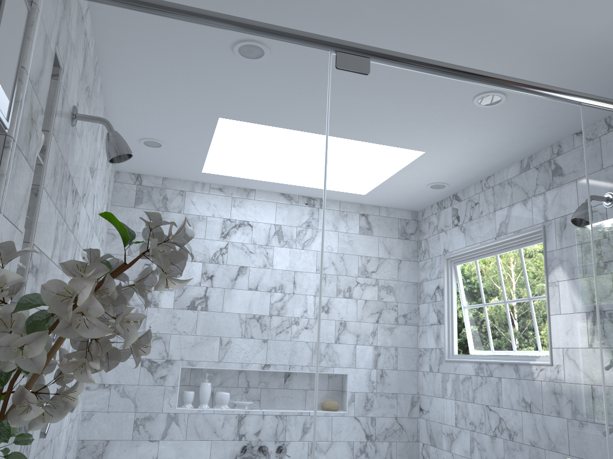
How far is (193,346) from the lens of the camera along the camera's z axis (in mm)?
5436

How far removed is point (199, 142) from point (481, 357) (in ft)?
12.4

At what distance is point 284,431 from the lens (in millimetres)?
4949

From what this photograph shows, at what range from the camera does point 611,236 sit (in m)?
4.90

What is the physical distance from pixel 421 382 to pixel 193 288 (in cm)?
260

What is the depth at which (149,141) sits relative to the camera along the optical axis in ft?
20.0

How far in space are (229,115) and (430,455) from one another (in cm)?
402

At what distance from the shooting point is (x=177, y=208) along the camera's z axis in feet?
20.7

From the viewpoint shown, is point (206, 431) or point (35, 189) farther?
point (206, 431)

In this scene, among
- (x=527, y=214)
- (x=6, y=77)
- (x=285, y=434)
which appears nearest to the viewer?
(x=6, y=77)

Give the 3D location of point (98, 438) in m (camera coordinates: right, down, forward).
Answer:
(-1.92, 1.93, 4.89)

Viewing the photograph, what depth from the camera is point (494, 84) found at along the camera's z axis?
61.8 inches

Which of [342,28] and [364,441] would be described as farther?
[364,441]

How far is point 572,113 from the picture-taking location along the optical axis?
557 cm

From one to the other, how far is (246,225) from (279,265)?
0.66m

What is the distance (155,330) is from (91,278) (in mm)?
5099

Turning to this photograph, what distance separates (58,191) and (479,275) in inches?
165

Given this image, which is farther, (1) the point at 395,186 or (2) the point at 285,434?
(1) the point at 395,186

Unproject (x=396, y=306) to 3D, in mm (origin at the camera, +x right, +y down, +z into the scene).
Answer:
(994, 849, 5860)

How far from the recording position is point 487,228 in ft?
18.7

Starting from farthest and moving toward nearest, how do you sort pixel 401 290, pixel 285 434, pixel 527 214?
1. pixel 401 290
2. pixel 527 214
3. pixel 285 434

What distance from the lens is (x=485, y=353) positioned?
513 cm

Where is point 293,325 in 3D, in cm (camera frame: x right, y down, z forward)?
(-14, 102, 563)
